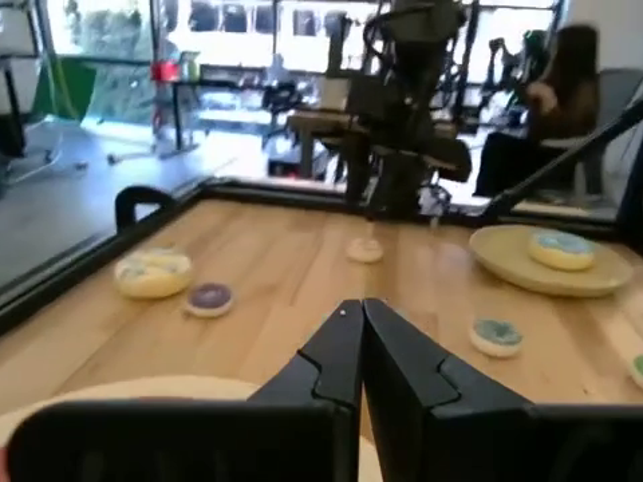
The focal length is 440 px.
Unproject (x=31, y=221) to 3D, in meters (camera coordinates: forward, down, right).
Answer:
(2.740, -0.122, -1.837)

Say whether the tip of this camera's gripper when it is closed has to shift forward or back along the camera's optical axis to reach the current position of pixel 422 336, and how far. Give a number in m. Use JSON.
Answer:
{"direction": "back", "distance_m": 0.027}

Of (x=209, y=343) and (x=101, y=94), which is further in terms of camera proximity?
(x=101, y=94)

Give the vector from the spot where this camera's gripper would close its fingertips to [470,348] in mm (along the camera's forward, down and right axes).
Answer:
(311, 85, 135)

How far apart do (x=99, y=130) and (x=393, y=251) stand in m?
4.796

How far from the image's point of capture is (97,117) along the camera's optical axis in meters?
4.488

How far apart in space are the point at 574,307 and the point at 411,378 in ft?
1.725

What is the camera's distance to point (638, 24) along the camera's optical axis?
10.121 feet

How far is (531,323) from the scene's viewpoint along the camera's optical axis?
0.469 metres

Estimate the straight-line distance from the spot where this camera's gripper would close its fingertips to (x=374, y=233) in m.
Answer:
0.582

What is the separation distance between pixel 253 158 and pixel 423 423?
3.909m

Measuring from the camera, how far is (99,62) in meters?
4.282

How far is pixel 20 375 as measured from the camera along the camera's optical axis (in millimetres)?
354

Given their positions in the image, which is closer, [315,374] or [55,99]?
[315,374]

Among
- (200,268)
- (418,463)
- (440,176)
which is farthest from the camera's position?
(200,268)

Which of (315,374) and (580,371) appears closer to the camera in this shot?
(315,374)

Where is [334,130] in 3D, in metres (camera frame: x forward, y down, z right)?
(0.505, -0.128, 0.015)

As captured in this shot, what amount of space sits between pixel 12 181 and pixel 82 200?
754mm

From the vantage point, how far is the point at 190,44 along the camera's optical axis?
13.144 ft

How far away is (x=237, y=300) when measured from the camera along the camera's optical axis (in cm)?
48.1

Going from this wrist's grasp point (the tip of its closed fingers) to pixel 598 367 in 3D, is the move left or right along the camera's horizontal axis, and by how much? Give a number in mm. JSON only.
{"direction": "right", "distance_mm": 250}

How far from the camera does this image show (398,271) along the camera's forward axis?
0.568 meters

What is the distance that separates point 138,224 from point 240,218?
161 mm

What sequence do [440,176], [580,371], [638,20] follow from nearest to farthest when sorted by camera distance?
[580,371] → [440,176] → [638,20]

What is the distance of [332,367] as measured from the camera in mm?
69

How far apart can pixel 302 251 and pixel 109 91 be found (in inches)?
180.55

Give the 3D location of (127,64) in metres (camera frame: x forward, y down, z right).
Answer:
(4.252, -1.723, -1.894)
